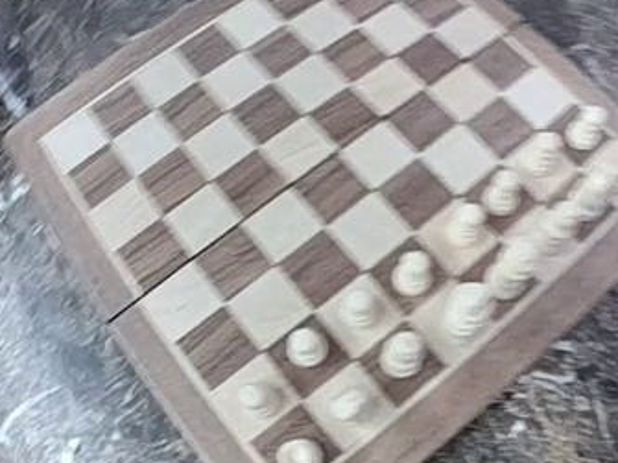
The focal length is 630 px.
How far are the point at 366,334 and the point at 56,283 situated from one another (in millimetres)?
177

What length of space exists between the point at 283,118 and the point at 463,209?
107 millimetres

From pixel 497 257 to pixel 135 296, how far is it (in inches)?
7.01

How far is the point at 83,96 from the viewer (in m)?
0.353

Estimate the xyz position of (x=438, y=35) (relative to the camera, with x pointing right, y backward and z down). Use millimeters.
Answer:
(74, -348, -113)

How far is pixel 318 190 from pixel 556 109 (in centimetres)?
13.9

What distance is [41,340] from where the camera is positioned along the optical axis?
0.326 meters

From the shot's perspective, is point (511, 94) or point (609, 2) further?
point (609, 2)

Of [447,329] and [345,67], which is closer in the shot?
[447,329]

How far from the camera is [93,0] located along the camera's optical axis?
41.7 centimetres

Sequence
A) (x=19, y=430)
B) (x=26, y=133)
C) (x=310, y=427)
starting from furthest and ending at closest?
(x=26, y=133)
(x=19, y=430)
(x=310, y=427)

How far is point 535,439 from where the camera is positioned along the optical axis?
28.7 centimetres

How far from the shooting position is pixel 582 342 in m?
0.302

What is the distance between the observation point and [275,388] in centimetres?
28.2

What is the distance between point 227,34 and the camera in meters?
0.361

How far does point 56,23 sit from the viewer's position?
412 mm

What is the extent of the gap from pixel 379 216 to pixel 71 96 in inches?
7.74

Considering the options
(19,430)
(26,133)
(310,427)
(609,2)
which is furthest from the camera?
(609,2)

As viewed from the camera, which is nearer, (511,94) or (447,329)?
(447,329)

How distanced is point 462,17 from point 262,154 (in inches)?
5.70

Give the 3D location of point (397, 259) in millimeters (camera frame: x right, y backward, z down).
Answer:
(42, -301, 13)

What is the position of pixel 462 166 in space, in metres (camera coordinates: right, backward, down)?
(0.078, -0.316, -0.033)

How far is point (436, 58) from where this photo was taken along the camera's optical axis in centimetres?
34.2
